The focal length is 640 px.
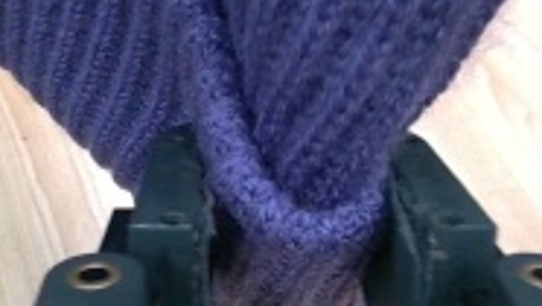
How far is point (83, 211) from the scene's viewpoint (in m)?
0.294

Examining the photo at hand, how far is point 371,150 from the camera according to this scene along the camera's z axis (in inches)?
3.12

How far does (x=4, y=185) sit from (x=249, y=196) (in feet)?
0.831

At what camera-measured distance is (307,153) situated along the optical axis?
81mm

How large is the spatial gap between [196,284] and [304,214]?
0.058ft

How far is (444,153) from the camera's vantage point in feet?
1.063

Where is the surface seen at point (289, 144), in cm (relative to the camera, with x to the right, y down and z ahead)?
(0.2, -0.1, 8.2)

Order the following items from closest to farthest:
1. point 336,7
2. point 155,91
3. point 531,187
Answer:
point 336,7, point 155,91, point 531,187

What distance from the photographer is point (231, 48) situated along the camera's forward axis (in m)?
0.087

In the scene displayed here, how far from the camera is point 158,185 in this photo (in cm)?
8.3

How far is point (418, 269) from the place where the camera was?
0.252 feet

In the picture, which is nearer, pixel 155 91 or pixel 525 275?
pixel 525 275

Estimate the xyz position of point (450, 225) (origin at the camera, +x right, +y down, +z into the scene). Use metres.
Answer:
(0.021, 0.009, 0.078)

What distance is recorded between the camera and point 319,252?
84mm

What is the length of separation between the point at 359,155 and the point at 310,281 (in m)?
0.020

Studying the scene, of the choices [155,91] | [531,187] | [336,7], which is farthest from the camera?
[531,187]

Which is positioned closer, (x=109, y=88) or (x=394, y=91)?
(x=394, y=91)

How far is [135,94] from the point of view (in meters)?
0.114

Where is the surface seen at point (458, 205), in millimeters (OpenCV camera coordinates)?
(24, 7, 82)

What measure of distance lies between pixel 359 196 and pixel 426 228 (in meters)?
0.010

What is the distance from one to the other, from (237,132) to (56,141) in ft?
0.841

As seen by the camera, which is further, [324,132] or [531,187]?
[531,187]
